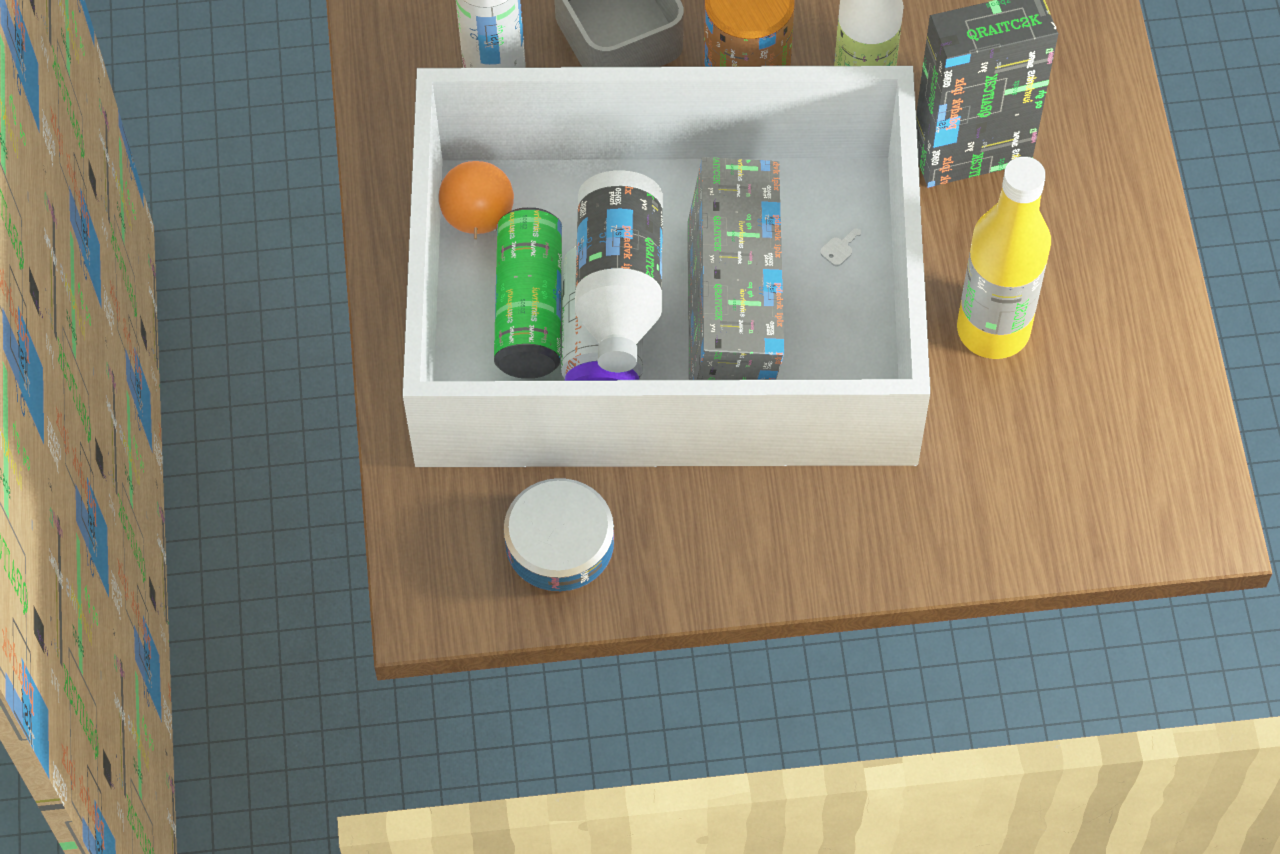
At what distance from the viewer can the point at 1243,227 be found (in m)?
3.374

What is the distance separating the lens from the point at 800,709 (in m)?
3.099

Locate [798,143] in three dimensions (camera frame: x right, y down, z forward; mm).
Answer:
(132, -236, 2391)

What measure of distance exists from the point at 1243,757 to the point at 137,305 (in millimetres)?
1658

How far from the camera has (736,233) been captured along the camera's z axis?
225.8 centimetres

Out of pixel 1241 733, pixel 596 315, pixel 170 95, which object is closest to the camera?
pixel 1241 733

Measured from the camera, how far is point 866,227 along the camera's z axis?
238.0 cm

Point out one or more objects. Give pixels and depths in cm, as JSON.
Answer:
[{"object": "bottle", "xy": [619, 263], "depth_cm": 220.9}, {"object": "key", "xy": [839, 248], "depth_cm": 236.7}]

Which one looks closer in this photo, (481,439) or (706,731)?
(481,439)

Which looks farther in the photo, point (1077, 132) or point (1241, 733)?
point (1077, 132)

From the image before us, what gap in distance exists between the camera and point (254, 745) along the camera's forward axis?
3.086 m

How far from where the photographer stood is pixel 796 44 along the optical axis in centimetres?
246.9

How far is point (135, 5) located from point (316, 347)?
544 millimetres

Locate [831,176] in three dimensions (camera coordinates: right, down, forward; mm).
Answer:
(160, -210, 2403)

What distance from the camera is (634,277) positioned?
2.205 meters

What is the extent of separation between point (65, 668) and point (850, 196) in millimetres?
777

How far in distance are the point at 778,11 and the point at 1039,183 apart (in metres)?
0.329

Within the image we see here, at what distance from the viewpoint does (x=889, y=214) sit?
7.826ft
